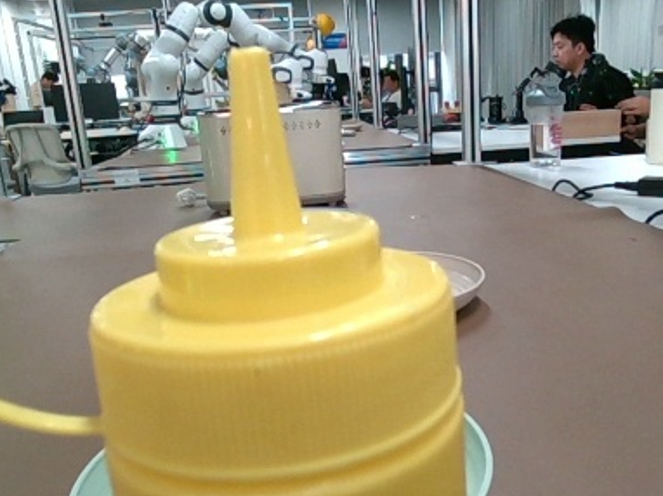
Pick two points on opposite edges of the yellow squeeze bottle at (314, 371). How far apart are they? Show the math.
True size ~ 5.5 cm
Edge pixels: (95, 378), (458, 367)
Size in the image = sqrt((458 - 95)**2 + (378 - 367)**2) = 363 px
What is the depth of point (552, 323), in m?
0.563
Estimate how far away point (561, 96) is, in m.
1.594
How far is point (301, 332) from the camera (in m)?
0.091
